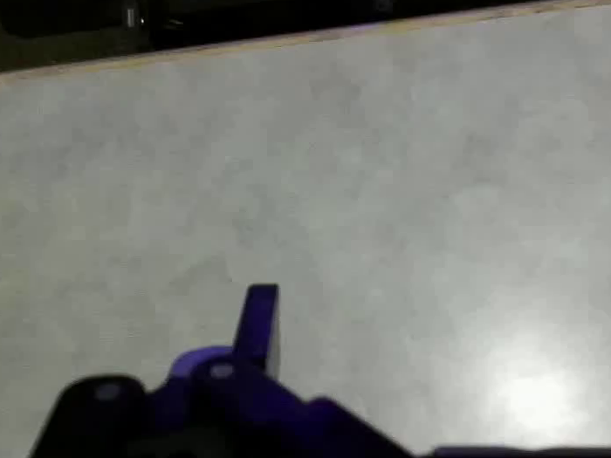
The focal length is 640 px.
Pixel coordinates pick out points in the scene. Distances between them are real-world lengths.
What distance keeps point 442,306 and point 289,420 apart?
1.715ft

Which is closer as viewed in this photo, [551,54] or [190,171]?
[551,54]

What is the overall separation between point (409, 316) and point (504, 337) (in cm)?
9.0

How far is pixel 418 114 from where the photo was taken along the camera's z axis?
58.6cm

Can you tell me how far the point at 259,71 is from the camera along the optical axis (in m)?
0.609

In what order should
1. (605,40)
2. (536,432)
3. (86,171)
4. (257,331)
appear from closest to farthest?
(257,331) → (605,40) → (536,432) → (86,171)

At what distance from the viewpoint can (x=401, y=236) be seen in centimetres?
59.8

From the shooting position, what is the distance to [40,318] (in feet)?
2.210

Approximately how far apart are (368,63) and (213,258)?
23.9 cm

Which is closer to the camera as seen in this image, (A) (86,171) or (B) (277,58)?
(B) (277,58)

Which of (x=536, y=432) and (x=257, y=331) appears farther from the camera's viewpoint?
(x=536, y=432)

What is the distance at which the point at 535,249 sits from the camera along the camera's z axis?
0.577 m

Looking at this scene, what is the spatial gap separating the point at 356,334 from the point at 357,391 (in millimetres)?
56

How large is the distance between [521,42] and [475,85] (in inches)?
2.13

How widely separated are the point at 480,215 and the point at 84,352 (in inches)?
16.57

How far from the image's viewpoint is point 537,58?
0.563 meters

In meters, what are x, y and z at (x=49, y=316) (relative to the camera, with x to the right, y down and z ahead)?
(-0.262, 0.090, 0.672)

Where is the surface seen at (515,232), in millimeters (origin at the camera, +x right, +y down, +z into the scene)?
(193, 3, 579)

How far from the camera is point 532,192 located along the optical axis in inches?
22.57

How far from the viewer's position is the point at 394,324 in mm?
608

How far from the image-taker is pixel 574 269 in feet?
1.879

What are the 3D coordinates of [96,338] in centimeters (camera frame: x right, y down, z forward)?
(-21.2, 11.2, 66.4)

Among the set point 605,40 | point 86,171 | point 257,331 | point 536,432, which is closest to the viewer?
point 257,331
